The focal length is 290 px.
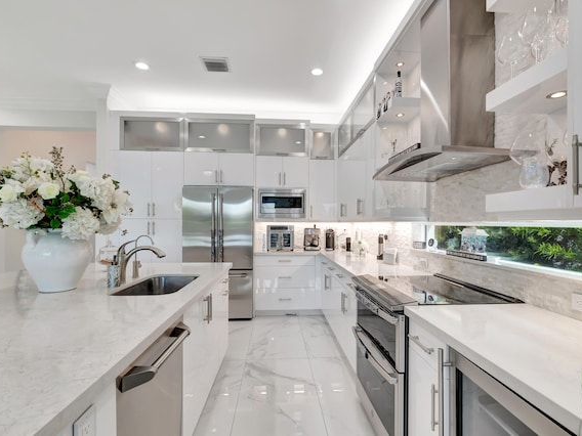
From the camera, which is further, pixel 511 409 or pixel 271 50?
pixel 271 50

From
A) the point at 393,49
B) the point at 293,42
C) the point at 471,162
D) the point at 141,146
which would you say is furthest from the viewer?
the point at 141,146

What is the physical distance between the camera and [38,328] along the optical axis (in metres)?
1.02

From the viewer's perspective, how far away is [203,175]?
13.0 feet

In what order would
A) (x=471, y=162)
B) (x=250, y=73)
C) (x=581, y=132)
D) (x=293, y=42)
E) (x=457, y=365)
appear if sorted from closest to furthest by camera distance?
1. (x=581, y=132)
2. (x=457, y=365)
3. (x=471, y=162)
4. (x=293, y=42)
5. (x=250, y=73)

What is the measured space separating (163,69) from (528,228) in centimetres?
372

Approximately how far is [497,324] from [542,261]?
20.8 inches

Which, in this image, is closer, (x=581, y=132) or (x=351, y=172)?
(x=581, y=132)

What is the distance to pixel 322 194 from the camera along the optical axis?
166 inches

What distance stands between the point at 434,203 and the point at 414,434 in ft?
5.00

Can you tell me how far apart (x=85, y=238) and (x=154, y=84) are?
9.63 ft

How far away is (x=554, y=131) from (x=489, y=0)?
62cm

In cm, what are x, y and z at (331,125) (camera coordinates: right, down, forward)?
(60, -137, 422)

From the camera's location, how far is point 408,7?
231 centimetres

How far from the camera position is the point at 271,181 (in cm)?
412

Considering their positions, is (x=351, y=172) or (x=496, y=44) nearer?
(x=496, y=44)

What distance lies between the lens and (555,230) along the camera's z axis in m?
1.35

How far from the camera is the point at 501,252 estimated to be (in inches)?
64.1

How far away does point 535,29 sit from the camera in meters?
1.13

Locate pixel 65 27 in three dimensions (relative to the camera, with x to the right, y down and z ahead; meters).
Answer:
(-2.03, -1.72, 2.63)

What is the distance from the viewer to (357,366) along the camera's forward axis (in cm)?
212

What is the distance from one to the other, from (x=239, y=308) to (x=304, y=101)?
3030 mm

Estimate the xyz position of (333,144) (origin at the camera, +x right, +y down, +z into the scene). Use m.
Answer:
(0.64, -1.09, 4.26)
